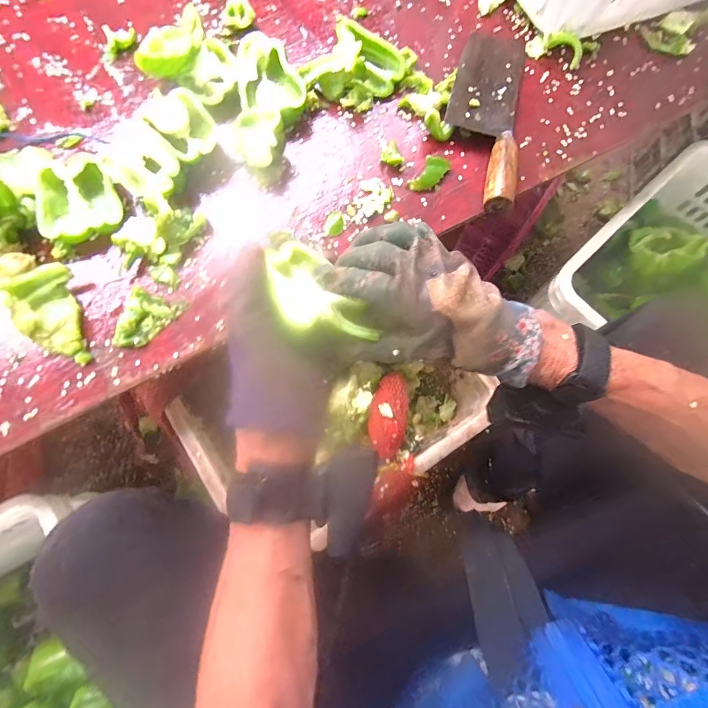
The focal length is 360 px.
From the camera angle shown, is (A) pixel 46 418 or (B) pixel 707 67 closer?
(A) pixel 46 418

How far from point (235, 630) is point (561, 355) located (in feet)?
0.876

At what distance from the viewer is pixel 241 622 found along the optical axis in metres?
0.204

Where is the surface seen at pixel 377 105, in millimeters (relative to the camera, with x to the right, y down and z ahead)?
(29, -311, 444)

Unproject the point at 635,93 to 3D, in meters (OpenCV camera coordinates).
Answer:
(0.341, -0.316, 0.431)

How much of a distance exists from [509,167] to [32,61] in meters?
0.635

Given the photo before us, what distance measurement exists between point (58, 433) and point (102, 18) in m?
0.677

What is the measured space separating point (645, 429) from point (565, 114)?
1.275 feet

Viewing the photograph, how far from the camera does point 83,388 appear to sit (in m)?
0.367

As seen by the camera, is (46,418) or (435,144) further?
(435,144)

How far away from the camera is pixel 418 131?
1.422 feet

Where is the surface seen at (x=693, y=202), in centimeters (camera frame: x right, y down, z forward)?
(53.7, -24.0, 56.2)

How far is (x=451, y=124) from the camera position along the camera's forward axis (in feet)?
1.364

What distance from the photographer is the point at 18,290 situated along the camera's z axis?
1.178ft

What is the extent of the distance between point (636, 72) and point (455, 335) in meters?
0.481

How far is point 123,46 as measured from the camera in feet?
1.546

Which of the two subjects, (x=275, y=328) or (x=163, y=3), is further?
(x=163, y=3)

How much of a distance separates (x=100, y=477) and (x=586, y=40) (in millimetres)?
1021

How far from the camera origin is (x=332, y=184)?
0.419 meters

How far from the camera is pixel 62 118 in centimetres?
45.1

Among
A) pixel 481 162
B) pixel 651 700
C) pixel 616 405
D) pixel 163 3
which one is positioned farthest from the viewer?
pixel 163 3

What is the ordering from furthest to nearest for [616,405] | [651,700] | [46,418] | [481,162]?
[481,162], [46,418], [616,405], [651,700]

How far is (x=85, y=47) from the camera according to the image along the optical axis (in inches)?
18.81
